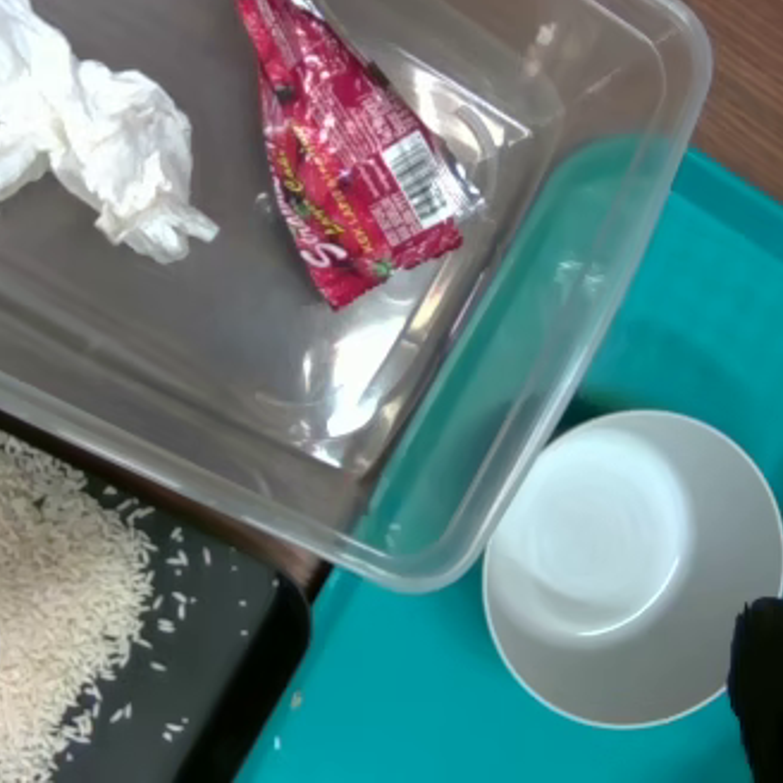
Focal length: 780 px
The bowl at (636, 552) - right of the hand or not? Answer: yep
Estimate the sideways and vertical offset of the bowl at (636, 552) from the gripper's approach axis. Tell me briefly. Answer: You'd move 117 millimeters to the right and 150 millimeters down.
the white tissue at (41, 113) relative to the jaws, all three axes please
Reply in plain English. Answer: 99 millimeters to the left, 34 millimeters up and 176 millimeters forward in the hand's frame.
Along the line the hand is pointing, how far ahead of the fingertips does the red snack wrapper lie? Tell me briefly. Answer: Close to 210 millimeters.
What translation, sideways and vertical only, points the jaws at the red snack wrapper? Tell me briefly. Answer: Just 3 millimeters to the right and 3 millimeters up.
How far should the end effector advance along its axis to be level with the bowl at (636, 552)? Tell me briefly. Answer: About 191 millimeters.
